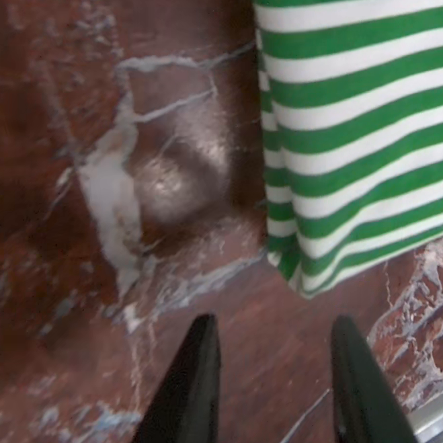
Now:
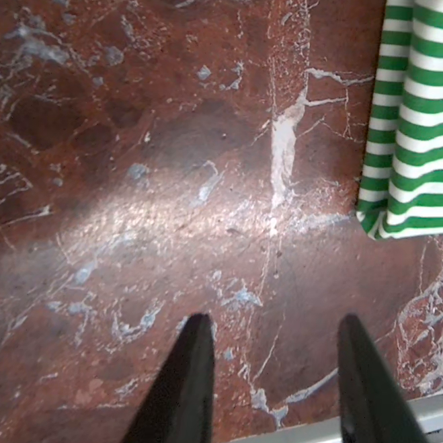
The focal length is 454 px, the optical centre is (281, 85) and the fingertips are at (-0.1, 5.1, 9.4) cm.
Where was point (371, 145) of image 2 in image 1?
[269, 155]
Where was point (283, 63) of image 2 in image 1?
[66, 65]
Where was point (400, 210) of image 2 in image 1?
[320, 265]
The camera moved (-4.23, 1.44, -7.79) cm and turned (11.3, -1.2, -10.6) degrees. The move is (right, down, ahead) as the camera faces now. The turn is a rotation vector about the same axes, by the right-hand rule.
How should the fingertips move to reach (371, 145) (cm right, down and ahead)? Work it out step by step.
Same point in image 1: (269, 155)
Lens distortion: small
Without the rotation = (269, 155) rotated by (-11.3, 1.2, 10.6) degrees = (256, 247)
Shift in x = 256 - 371 = -115 px
Pixels from centre = 256 - 281 = -25 px
Depth = (focal length * move right - pixels from centre * move ahead) / shift = (454 * (-4.23) - (-25) * (-7.79)) / (-115) = (-1920.42 - 194.75) / (-115) = -2115.17 / (-115) = 18.4 cm
Right of the camera = (x - centre x) * depth / focal length = (371 - 281) * 18.4 / 454 = 3.6 cm
Down from the camera = (y - centre y) * depth / focal length = (145 - 85) * 18.4 / 454 = 2.4 cm
Offset = (right, down, depth) - fingertips = (3.6, 2.4, 18.4) - (-0.1, 5.1, 9.4) = (3.7, -2.7, 9.0) cm
Would the fingertips close on that exact spot? no
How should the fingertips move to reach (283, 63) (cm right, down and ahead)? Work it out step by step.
Same point in image 1: (66, 65)
Lens distortion: small
Without the rotation = (66, 65) rotated by (-11.3, 1.2, 10.6) degrees = (76, 116)
Shift in x = 76 - 283 = -207 px
Pixels from centre = 76 - 281 = -205 px
Depth = (focal length * move right - pixels from centre * move ahead) / shift = (454 * (-4.23) - (-205) * (-7.79)) / (-207) = (-1920.42 - 1596.95) / (-207) = -3517.37 / (-207) = 17.0 cm
Right of the camera = (x - centre x) * depth / focal length = (283 - 281) * 17.0 / 454 = 0.1 cm
Down from the camera = (y - centre y) * depth / focal length = (63 - 85) * 17.0 / 454 = -0.8 cm
Offset = (right, down, depth) - fingertips = (0.1, -0.8, 17.0) - (-0.1, 5.1, 9.4) = (0.2, -5.9, 7.6) cm
Would the fingertips close on that exact spot? no
